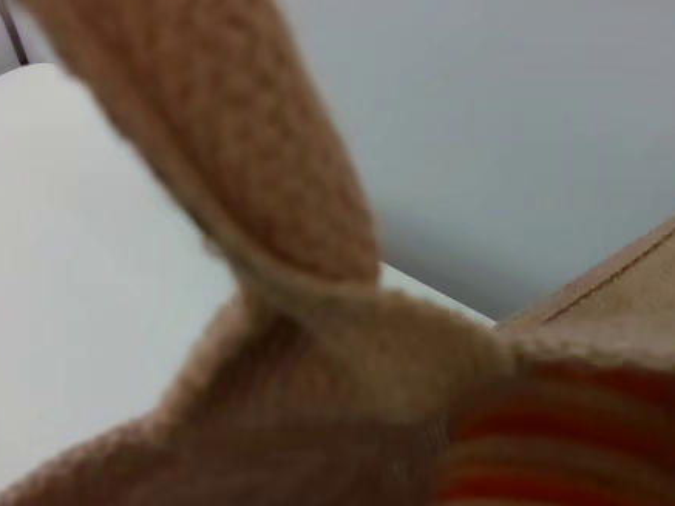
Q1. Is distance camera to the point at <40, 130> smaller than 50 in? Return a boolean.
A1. True

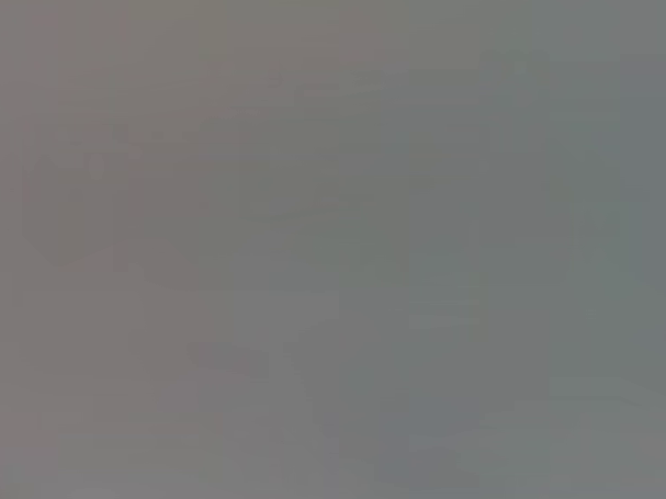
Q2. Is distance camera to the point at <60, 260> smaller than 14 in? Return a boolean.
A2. True

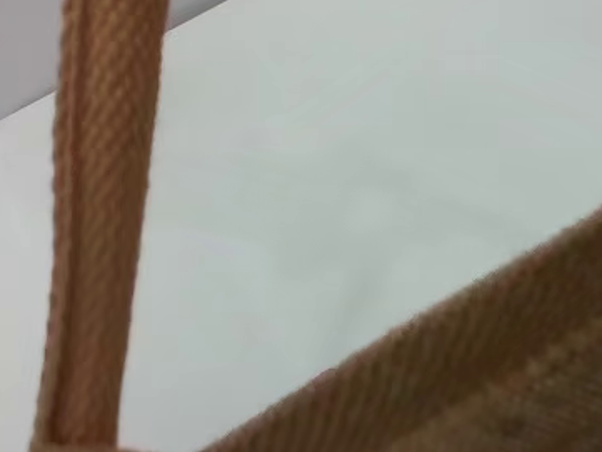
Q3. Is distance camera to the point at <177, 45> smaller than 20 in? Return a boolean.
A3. False

